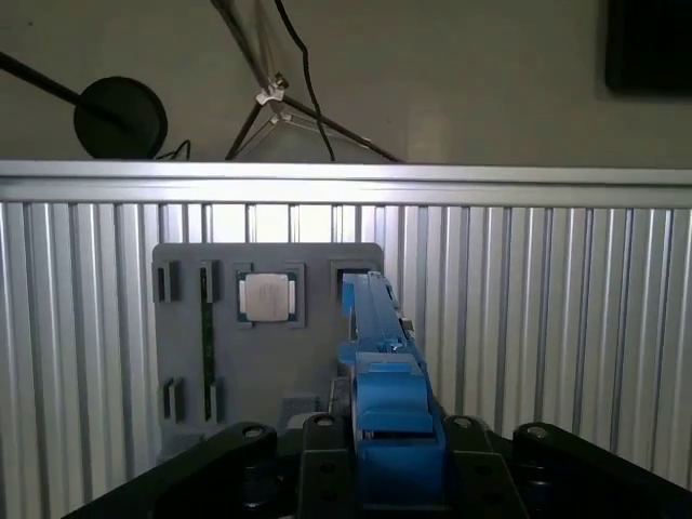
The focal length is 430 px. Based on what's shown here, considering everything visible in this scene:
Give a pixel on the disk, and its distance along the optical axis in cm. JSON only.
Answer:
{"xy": [122, 118], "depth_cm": 114.7}

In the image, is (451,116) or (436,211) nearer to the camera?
(436,211)

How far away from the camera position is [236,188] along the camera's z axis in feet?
1.280

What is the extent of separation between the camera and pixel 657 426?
42.7 cm

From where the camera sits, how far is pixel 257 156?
1.134m

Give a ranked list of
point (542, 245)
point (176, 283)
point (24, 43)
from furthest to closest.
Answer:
1. point (24, 43)
2. point (542, 245)
3. point (176, 283)

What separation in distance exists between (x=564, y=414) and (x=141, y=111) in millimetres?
1202

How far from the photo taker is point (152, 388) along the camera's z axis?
0.400 metres

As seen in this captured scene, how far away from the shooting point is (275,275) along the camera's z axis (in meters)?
0.382

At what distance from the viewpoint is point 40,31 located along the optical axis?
115.7 centimetres

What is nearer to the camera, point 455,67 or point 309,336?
point 309,336

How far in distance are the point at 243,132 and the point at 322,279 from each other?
0.663 metres

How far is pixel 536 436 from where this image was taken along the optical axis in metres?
0.109

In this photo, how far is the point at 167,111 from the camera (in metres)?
1.177

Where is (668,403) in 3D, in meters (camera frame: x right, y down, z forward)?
(0.325, 0.139, 0.426)

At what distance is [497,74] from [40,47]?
1.268 m

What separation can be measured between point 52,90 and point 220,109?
400 mm

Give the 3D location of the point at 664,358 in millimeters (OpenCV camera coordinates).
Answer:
(318, 93, 423)
